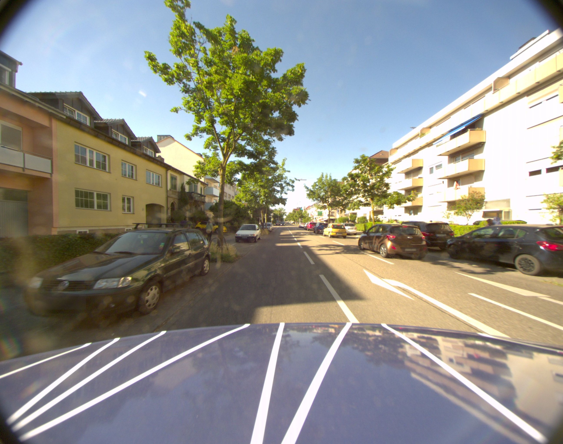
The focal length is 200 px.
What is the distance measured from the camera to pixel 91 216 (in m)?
13.9

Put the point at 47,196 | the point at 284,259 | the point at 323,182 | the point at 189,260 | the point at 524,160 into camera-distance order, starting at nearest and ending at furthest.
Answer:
1. the point at 189,260
2. the point at 284,259
3. the point at 47,196
4. the point at 524,160
5. the point at 323,182

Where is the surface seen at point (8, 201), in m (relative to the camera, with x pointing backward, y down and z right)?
(-11.71, -1.38, -16.25)

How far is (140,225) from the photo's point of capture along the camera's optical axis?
60.8 feet

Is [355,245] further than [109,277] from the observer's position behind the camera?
Yes

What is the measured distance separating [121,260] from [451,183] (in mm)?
30132

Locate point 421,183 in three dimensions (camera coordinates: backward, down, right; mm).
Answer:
(-27201, -5618, 19162)

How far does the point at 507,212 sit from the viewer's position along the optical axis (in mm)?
16888

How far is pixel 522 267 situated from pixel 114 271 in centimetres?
1016

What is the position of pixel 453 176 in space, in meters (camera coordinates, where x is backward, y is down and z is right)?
(-21.90, -5.26, 18.94)

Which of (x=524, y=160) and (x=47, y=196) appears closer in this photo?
(x=47, y=196)

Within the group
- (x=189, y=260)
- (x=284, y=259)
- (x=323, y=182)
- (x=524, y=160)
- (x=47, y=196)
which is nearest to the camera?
(x=189, y=260)

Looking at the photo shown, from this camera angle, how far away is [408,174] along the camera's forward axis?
30650 mm

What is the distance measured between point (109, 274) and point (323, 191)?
3031 centimetres

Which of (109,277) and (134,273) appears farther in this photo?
(134,273)

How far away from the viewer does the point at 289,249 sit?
38.3 ft

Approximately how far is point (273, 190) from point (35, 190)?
17968 millimetres

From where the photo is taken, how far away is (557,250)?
17.3ft

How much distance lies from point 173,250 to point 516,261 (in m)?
9.71

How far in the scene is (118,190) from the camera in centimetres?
1610

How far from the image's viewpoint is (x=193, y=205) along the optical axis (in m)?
28.3

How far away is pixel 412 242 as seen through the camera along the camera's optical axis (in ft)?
24.4

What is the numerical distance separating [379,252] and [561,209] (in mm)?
11425
